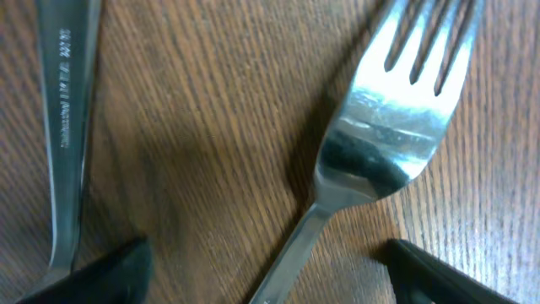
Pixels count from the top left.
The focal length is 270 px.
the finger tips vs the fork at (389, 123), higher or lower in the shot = lower
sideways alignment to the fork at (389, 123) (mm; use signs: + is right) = 29
